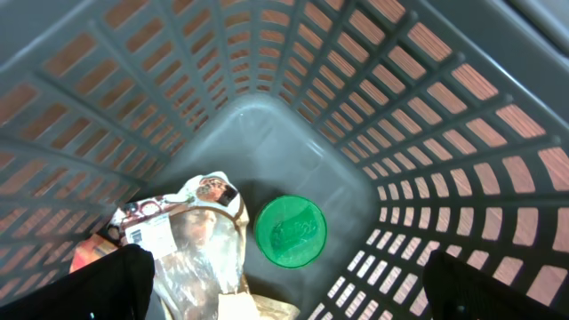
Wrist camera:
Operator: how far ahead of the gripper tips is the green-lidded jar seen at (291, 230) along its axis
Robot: 136 millimetres.
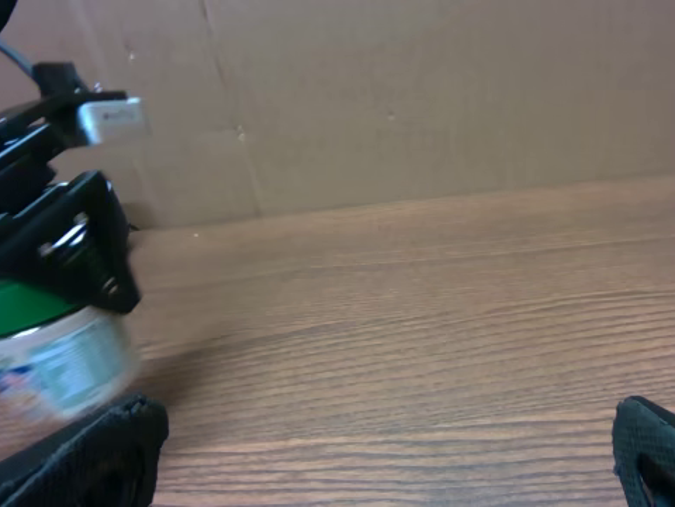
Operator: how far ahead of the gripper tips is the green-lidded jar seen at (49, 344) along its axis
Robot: 120 millimetres.
